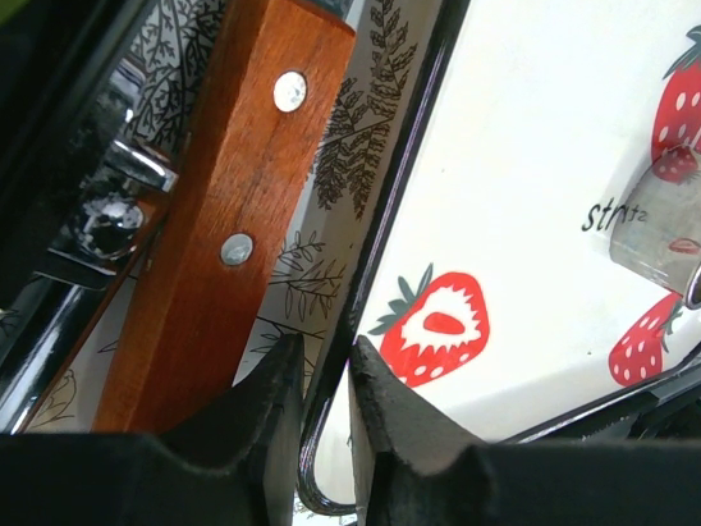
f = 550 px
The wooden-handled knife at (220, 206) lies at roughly 3.8 inches from the camera.
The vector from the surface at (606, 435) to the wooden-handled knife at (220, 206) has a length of 15.1 inches.
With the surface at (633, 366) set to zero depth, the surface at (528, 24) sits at -7.7 inches.
